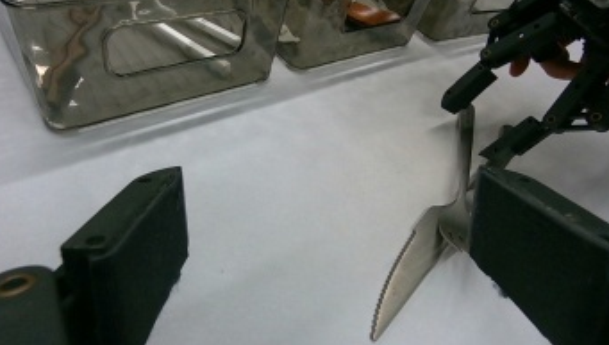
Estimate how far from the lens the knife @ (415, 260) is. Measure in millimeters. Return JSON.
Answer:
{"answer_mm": 218}
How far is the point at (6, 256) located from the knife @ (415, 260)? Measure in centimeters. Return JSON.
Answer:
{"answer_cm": 19.8}
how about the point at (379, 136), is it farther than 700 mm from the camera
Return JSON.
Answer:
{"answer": false}
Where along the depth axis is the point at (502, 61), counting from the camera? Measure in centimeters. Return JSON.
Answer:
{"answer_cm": 26.9}
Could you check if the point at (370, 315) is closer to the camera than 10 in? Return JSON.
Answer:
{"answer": true}
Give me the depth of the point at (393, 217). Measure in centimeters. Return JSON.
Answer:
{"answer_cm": 23.6}
